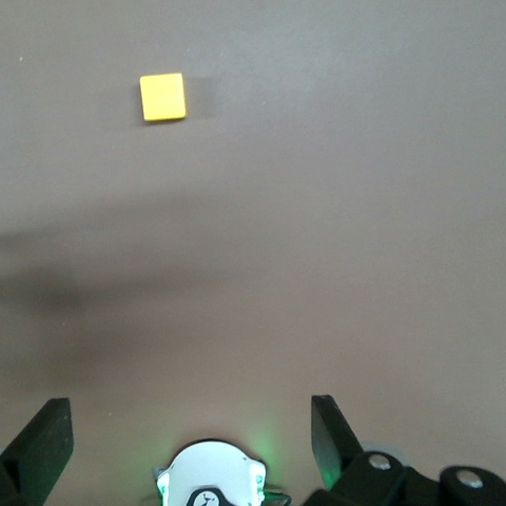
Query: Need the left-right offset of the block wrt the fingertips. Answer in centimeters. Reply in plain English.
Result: Around 5.4 centimetres left.
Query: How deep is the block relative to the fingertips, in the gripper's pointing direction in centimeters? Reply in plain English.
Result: 35.9 centimetres along the approach axis.
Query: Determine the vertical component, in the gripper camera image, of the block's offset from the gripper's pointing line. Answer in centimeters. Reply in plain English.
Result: About 21.0 centimetres up.
